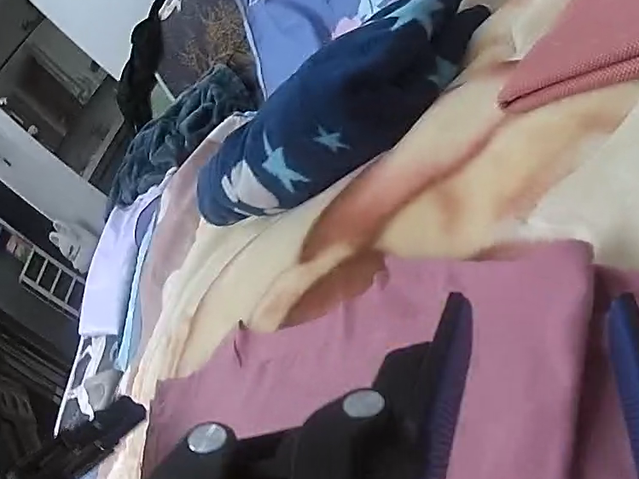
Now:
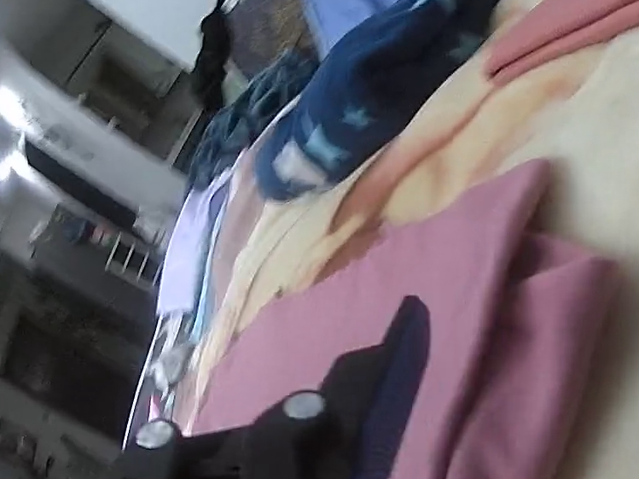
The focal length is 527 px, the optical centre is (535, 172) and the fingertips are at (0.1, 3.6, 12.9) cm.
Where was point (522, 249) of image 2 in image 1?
[600, 282]
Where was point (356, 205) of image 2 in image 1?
[337, 232]
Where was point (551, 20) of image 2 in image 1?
[582, 52]
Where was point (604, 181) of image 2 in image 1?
out of view
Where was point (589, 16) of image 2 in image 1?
[629, 51]
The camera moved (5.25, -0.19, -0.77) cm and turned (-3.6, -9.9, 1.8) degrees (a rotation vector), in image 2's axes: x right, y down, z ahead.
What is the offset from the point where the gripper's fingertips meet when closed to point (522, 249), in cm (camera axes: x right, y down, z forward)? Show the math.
Same point in image 1: (600, 282)
Lens distortion: small
Without the rotation = (600, 282) rotated by (3.6, 9.9, -1.8) degrees = (697, 248)
Shift in x = 697 - 522 = 175 px
Pixels from centre = 697 - 535 = 162 px
Depth = (focal length * move right - pixels from centre * move ahead) / shift = (527 * 5.25 - 162 * (-0.77)) / 175 = (2766.75 - (-124.74)) / 175 = 2891.49 / 175 = 16.5 cm
Right of the camera = (x - centre x) * depth / focal length = (522 - 535) * 16.5 / 527 = -0.4 cm
Down from the camera = (y - centre y) * depth / focal length = (249 - 172) * 16.5 / 527 = 2.4 cm
From the fingertips = (right, down, depth) - fingertips = (-0.4, 2.4, 16.5) - (0.1, 3.6, 12.9) = (-0.5, -1.2, 3.6) cm
Between the fingers? no
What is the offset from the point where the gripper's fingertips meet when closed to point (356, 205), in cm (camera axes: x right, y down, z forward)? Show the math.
Same point in image 1: (337, 232)
Lens distortion: small
Without the rotation = (337, 232) rotated by (3.6, 9.9, -1.8) degrees = (438, 201)
Shift in x = 438 - 356 = 82 px
Pixels from centre = 438 - 535 = -97 px
Depth = (focal length * move right - pixels from centre * move ahead) / shift = (527 * 5.25 - (-97) * (-0.77)) / 82 = (2766.75 - 74.69) / 82 = 2692.06 / 82 = 32.8 cm
Right of the camera ≈ -11.7 cm
Down from the camera ≈ 2.2 cm
From the fingertips = (right, down, depth) - fingertips = (-11.7, 2.2, 32.8) - (0.1, 3.6, 12.9) = (-11.8, -1.4, 19.9) cm
Between the fingers? no
